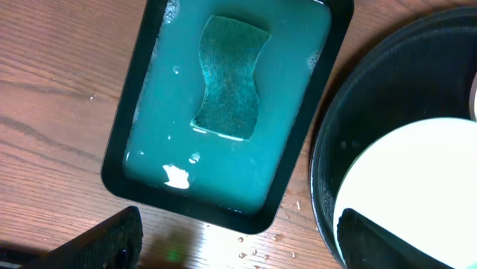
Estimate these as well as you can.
Break down the path from the hand to the sponge seen at (x=229, y=78) into its three gripper-frame parts. -> Left: 1.1 centimetres, then up: 1.5 centimetres, then forward: 17.6 centimetres
